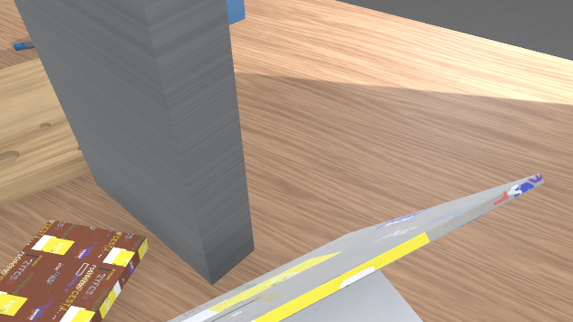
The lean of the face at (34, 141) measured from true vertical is 90°.
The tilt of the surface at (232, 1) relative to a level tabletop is 90°.
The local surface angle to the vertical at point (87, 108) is 0°.
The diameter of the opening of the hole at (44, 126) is 11 mm.
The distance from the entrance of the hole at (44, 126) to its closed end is 4 mm.
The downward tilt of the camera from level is 44°.
